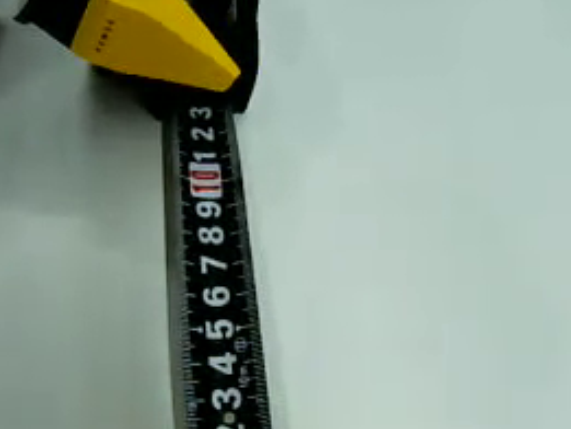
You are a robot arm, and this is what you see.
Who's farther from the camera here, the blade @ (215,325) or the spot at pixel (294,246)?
The spot at pixel (294,246).
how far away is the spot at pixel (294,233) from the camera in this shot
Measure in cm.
Roughly 15.9 centimetres.
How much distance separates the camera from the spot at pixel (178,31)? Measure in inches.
Roughly 4.9 inches.
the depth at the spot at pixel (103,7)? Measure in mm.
Roughly 114 millimetres.
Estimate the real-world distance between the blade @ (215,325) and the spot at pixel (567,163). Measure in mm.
Roughly 175 millimetres.
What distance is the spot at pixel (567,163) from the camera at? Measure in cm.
Roughly 18.8 centimetres.
